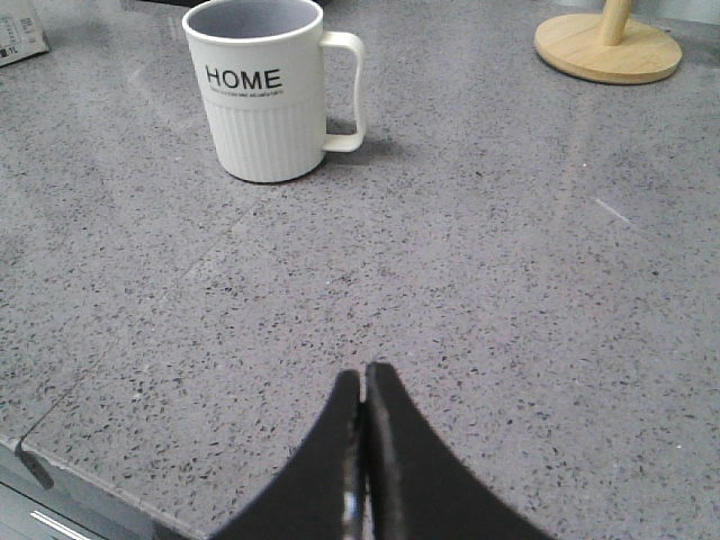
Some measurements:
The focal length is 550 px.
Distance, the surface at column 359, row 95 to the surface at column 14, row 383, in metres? ~0.243 m
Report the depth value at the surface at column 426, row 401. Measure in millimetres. ~238 mm
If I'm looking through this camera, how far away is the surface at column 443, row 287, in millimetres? ~290 mm
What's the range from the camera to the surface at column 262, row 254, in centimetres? ~31.1 cm
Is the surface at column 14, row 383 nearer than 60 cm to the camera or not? yes
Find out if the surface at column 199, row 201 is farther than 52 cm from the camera no
